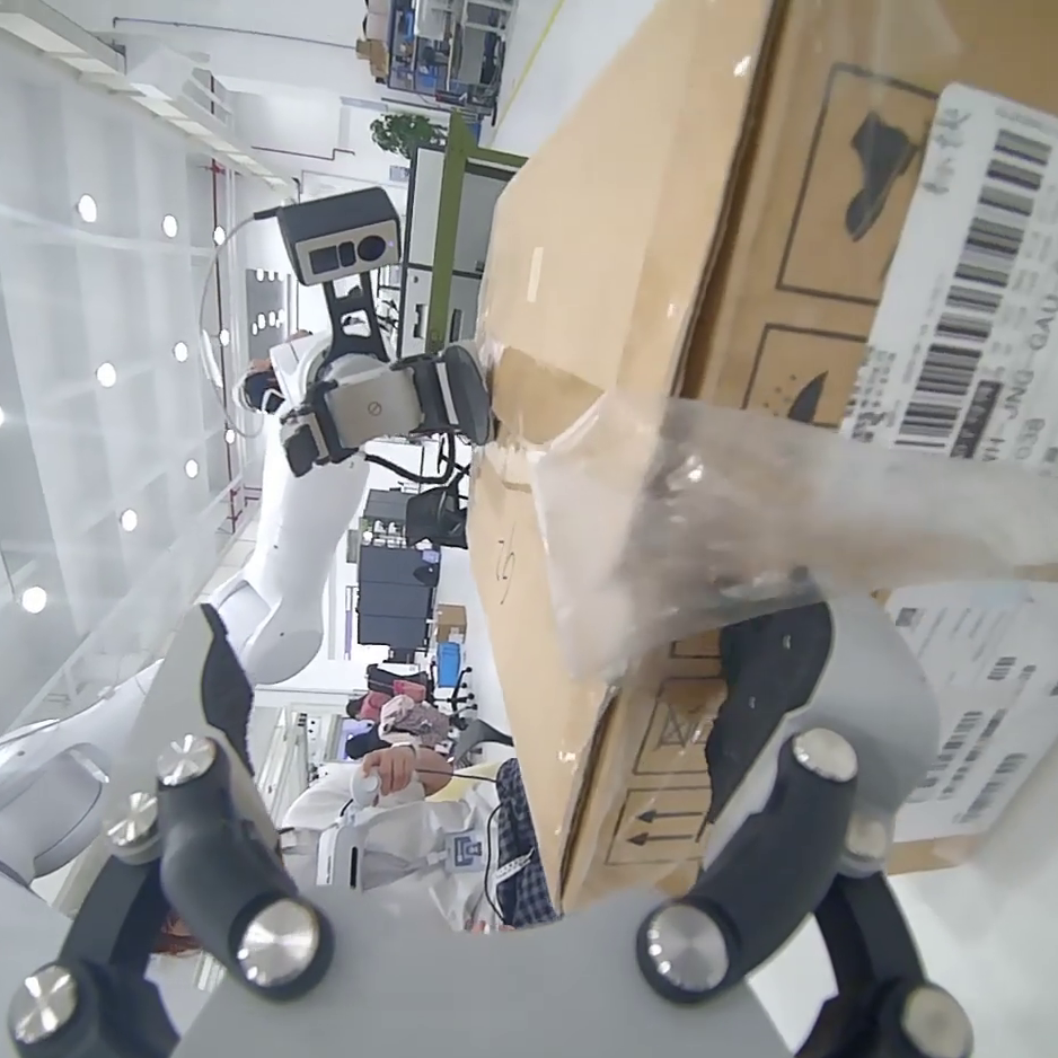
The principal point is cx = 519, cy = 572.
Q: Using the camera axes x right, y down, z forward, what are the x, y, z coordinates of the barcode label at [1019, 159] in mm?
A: 86, -67, 76
